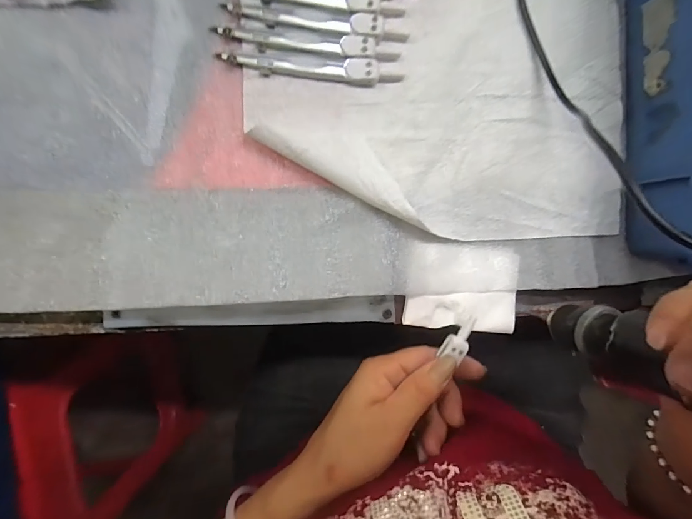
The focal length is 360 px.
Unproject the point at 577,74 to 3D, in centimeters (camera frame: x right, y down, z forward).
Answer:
(18.3, -14.6, 28.6)

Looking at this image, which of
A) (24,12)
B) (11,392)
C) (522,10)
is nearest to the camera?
(24,12)

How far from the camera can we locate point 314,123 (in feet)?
0.813

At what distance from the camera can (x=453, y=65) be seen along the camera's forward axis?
269mm

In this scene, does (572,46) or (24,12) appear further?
(572,46)

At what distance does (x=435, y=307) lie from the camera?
27.6 cm

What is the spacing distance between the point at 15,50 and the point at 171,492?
93.0 centimetres

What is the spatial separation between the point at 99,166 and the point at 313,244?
0.156 m

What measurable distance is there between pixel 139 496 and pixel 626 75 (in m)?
0.960

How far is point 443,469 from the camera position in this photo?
0.220 m

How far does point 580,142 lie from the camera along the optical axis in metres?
0.280

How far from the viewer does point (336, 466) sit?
21.9cm

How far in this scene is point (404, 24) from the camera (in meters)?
0.261

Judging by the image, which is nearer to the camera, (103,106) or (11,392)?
(103,106)

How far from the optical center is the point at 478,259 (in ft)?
0.906

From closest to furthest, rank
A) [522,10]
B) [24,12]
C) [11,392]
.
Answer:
[24,12], [522,10], [11,392]

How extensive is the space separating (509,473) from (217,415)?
0.899m

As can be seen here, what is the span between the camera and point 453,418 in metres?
0.246

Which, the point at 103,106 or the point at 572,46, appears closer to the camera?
the point at 103,106

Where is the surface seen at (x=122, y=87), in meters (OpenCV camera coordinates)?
(-0.152, -0.118, 0.247)

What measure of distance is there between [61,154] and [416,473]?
12.25 inches

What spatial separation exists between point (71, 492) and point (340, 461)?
0.509 meters

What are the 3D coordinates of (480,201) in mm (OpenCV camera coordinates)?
(102, -44, 275)
